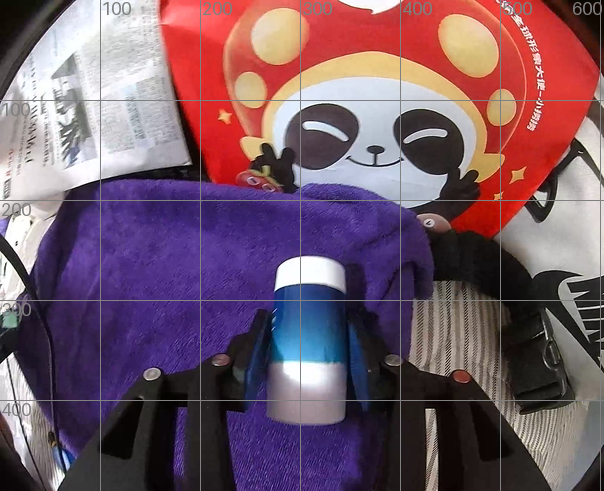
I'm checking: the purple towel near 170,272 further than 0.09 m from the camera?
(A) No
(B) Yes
(B) Yes
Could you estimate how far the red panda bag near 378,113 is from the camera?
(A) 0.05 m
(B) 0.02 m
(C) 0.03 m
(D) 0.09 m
(D) 0.09 m
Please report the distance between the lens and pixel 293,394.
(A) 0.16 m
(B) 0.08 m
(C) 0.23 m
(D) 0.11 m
(B) 0.08 m
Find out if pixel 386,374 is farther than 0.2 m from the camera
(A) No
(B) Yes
(A) No
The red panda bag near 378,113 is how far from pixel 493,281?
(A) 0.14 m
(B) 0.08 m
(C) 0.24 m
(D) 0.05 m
(A) 0.14 m
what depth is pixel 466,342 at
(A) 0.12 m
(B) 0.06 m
(A) 0.12 m
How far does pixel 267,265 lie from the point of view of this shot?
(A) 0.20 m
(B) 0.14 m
(B) 0.14 m
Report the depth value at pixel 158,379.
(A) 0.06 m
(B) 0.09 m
(A) 0.06 m
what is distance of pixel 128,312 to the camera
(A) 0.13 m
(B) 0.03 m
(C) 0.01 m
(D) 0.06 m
(A) 0.13 m
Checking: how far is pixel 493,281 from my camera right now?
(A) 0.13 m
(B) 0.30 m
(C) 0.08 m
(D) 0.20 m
(A) 0.13 m
